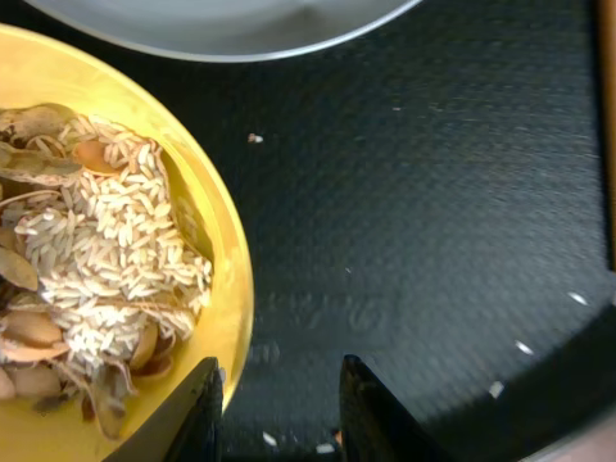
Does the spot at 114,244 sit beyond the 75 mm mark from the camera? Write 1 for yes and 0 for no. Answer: 1
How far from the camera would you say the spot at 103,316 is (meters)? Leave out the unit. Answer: 0.125
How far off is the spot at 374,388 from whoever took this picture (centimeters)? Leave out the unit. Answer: 7.7
